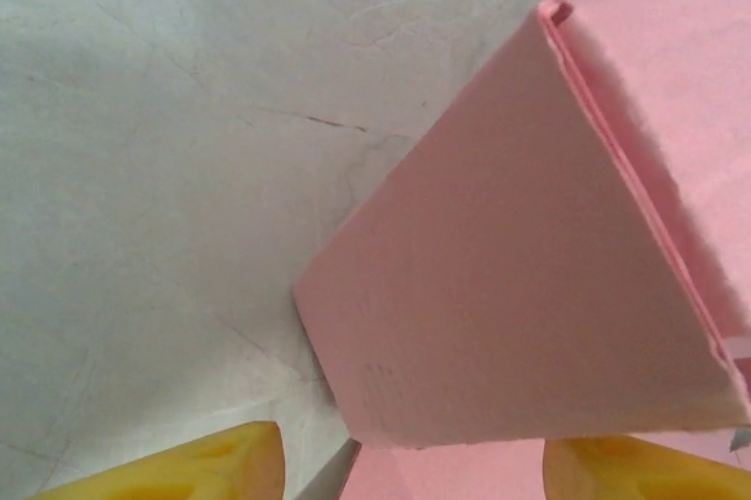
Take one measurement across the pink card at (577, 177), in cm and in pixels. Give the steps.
Actual size ~ 5.0 cm
Edge pixels: (567, 1), (592, 433)
Size in pixels = sqrt((592 - 567)**2 + (433 - 1)**2) = 433 px
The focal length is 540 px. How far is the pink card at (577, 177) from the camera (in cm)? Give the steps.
Depth = focal length * actual size / size in pixels = 540 * 5.0 / 433 = 6.2 cm
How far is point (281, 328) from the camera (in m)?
0.134
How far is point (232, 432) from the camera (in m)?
0.085
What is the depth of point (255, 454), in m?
0.078
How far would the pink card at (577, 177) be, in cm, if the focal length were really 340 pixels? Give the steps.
Depth = focal length * actual size / size in pixels = 340 * 5.0 / 433 = 3.9 cm
